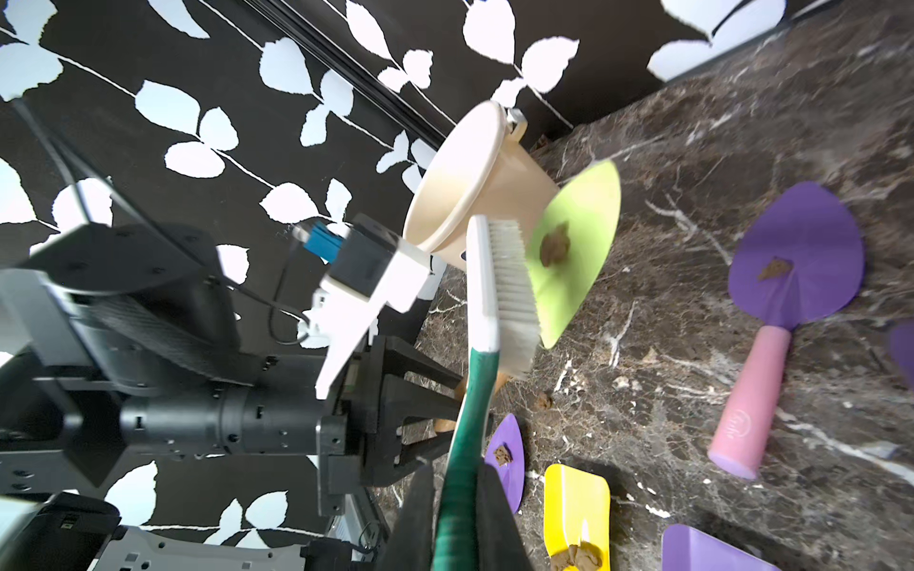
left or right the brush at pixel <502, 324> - Right
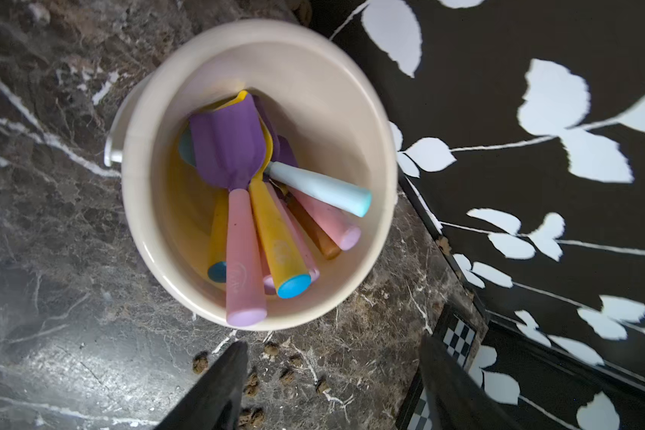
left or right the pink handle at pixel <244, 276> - Left
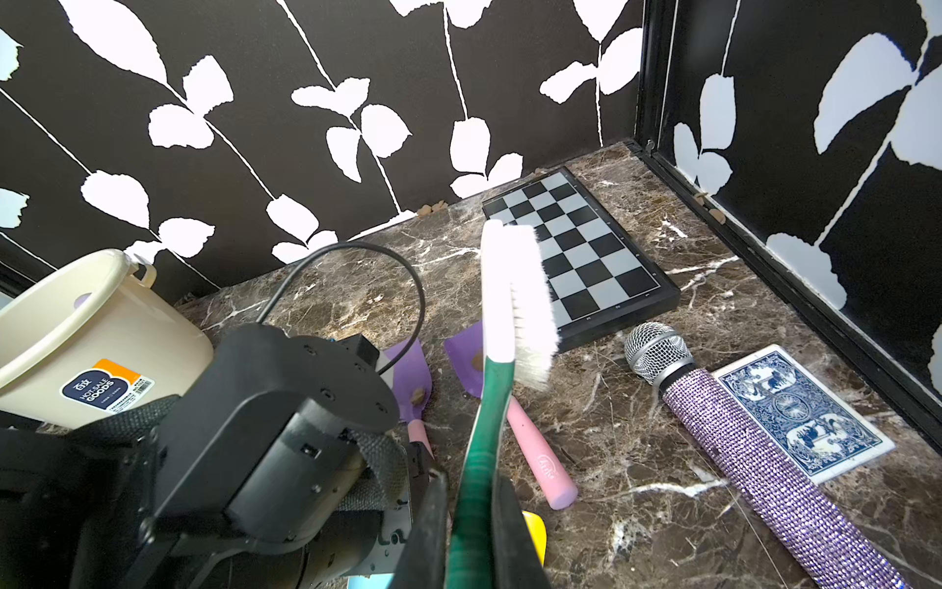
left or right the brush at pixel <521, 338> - Right
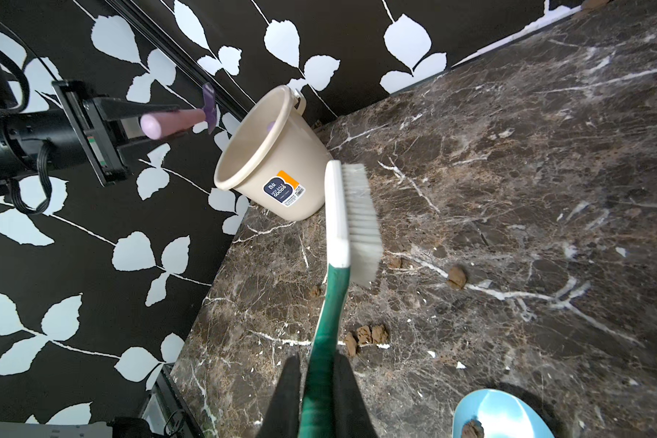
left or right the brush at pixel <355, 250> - Right
